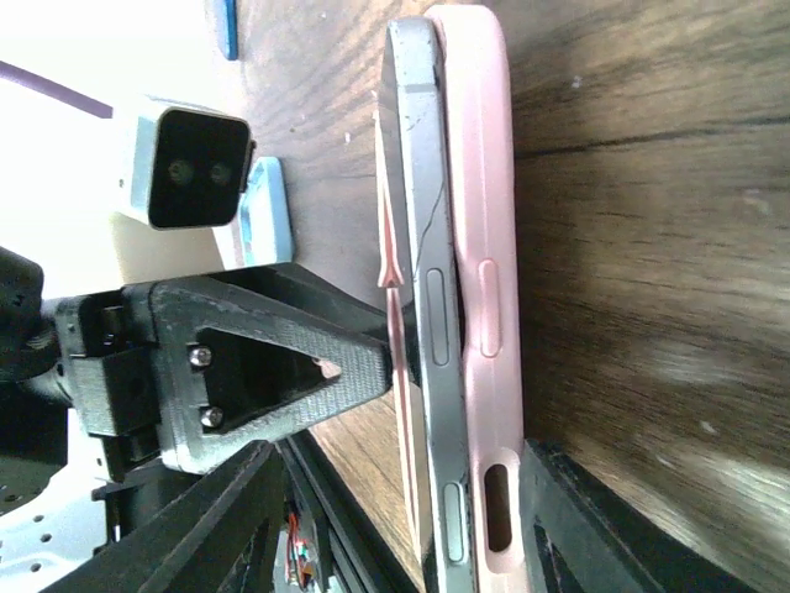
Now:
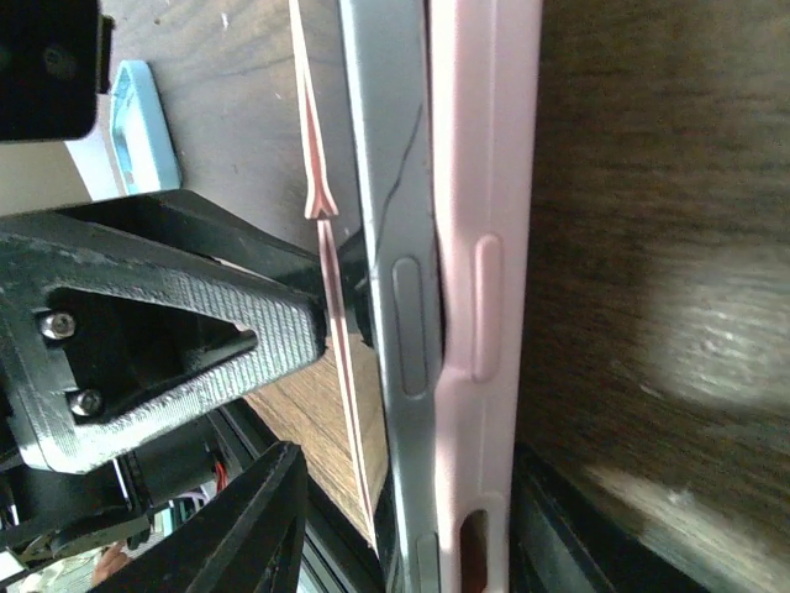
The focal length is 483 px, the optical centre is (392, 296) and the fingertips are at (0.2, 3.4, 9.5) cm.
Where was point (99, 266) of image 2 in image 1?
[234, 313]
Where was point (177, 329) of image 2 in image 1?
[279, 372]
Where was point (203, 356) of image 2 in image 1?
[296, 393]
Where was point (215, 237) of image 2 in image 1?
[315, 299]
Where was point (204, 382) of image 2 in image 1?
[298, 406]
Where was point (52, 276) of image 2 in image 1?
[203, 319]
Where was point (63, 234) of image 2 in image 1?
[212, 290]
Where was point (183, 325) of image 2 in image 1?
[284, 369]
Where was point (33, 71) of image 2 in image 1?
[204, 181]
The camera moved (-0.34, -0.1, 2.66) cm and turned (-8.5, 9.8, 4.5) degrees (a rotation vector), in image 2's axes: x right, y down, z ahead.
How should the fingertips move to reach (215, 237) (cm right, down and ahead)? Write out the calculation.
Same point in image 1: (315, 299)
Lens distortion: small
Corrected for the turn = (315, 299) rotated by (8.5, -9.8, -4.5) degrees = (223, 235)
Parallax in x = 223 - 215 = 8 px, too small to triangulate
Depth by eye ≈ 14.3 cm
Right of the camera = (x - centre x) * depth / focal length = (215 - 392) * 14.3 / 483 = -5.2 cm
Down from the camera = (y - centre y) * depth / focal length = (237 - 296) * 14.3 / 483 = -1.7 cm
From the fingertips = (right, down, depth) - fingertips = (-5.2, -1.7, 14.3) - (0.2, 3.4, 9.5) = (-5.4, -5.1, 4.8) cm
If I closed now, would that point be between the fingertips? no
